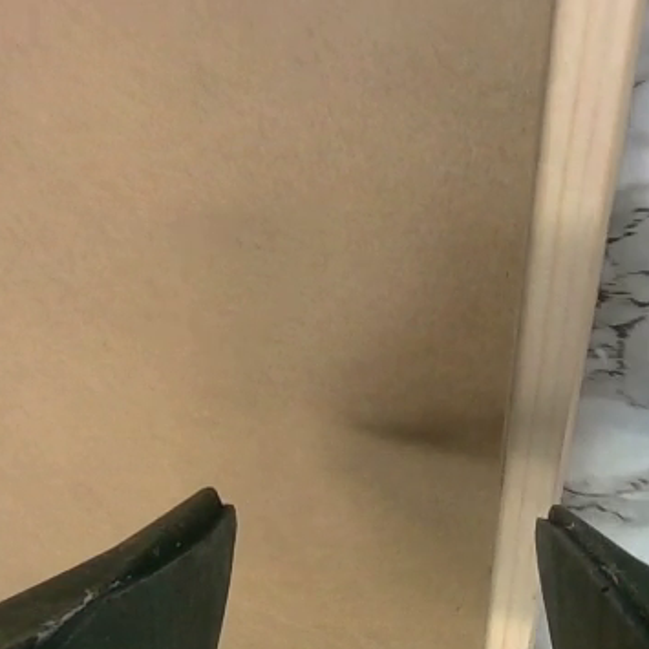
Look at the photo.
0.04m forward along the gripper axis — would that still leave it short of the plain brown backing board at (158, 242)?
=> yep
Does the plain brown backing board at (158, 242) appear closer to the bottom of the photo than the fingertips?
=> Nope.
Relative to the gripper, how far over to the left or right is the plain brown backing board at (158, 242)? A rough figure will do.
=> Roughly 2in left for the plain brown backing board at (158, 242).
